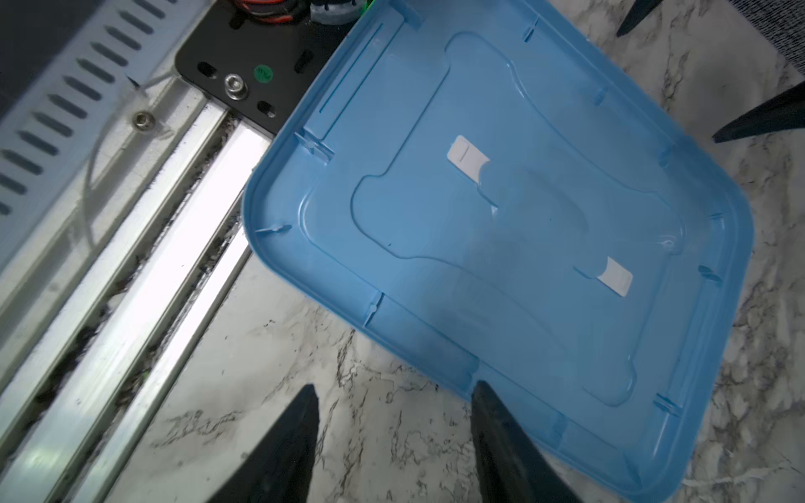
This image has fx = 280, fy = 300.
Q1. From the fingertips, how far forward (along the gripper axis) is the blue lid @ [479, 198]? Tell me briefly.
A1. Roughly 11.7 cm.

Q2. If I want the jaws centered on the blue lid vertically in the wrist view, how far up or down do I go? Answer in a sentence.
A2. The blue lid is 2.8 cm up.

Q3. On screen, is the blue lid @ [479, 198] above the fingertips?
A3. Yep.

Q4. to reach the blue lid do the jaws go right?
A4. yep

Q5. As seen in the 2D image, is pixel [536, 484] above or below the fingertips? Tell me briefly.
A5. In the 2D image, pixel [536, 484] is below the fingertips.

